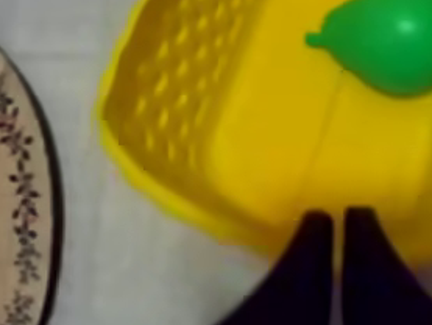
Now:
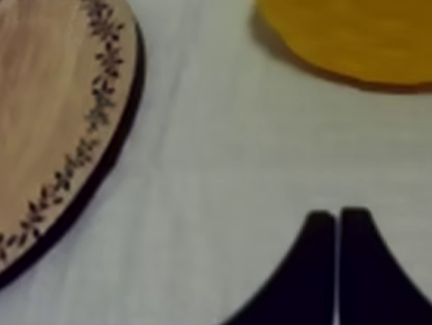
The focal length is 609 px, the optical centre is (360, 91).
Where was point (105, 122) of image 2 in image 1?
[35, 276]
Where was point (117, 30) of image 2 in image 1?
[26, 144]
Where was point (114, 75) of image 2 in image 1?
[33, 213]
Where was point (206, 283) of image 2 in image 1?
out of view
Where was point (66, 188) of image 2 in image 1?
out of view
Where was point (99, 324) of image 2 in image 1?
out of view
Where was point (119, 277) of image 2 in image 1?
out of view
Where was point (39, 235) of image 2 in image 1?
out of view
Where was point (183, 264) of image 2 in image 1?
out of view
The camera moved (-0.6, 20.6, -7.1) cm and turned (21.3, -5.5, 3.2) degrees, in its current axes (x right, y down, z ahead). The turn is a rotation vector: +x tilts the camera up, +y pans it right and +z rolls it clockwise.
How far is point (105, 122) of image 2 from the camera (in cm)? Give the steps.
Match in image 1: (35, 276)
Lens distortion: too large to triangulate
Depth by eye ≈ 33.1 cm
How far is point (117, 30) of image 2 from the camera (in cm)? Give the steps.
Match in image 1: (26, 144)
Lens distortion: too large to triangulate
Depth by eye ≈ 38.6 cm
